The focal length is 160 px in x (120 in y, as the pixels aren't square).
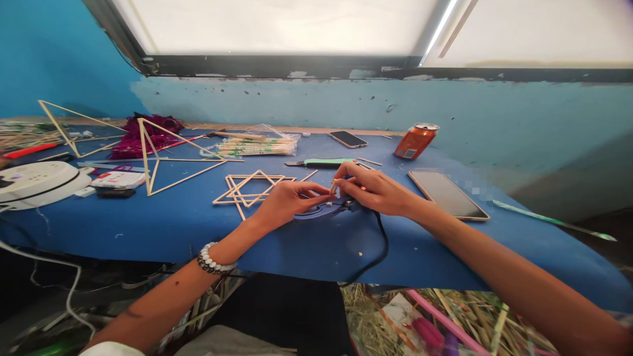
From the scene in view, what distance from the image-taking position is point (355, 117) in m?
0.705

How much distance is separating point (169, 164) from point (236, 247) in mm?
380

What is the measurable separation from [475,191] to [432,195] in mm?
101

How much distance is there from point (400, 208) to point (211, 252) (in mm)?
266

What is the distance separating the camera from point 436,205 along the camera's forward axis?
0.800ft

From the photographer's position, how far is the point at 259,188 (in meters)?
0.342

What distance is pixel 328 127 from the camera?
2.423 feet

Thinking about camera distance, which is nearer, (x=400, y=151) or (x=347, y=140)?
(x=400, y=151)

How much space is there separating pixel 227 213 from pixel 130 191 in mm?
233

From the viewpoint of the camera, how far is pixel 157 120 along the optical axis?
1.796 feet

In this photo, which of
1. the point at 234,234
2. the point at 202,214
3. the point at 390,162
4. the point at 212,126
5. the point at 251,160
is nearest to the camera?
the point at 234,234

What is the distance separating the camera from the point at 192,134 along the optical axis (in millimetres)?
549

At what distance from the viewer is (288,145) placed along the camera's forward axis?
1.537 feet

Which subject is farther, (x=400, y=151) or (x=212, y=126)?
(x=212, y=126)

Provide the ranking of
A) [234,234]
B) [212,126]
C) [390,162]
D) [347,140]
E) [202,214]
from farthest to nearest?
[212,126], [347,140], [390,162], [202,214], [234,234]

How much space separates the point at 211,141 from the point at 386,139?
61.6 centimetres

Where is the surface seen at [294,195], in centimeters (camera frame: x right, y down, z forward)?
(-3.4, 3.5, 24.3)

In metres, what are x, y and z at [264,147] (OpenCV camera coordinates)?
(-0.154, -0.119, 0.458)

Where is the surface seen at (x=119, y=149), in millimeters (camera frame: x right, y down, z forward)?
(-537, -105, 375)

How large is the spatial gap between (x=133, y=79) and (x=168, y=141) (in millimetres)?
423

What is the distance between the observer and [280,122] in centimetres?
71.5

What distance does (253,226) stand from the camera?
219 millimetres
